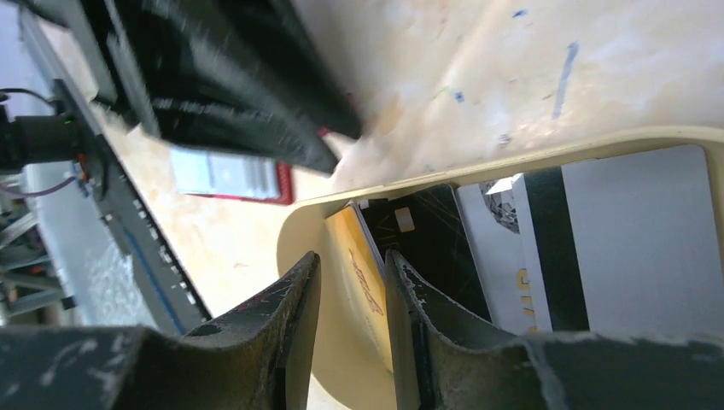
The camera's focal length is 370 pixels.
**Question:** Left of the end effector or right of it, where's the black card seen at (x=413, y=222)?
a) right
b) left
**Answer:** a

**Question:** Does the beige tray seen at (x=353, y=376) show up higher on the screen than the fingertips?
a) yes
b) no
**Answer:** b

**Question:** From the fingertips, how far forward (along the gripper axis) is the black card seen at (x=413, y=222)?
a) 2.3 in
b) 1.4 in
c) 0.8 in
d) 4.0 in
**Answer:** c

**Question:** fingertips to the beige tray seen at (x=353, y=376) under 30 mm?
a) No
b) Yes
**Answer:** a

